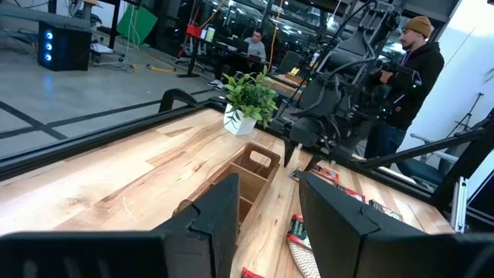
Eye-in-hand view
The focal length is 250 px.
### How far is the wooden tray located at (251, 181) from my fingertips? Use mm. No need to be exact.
297 mm

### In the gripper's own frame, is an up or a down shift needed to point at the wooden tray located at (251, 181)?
down

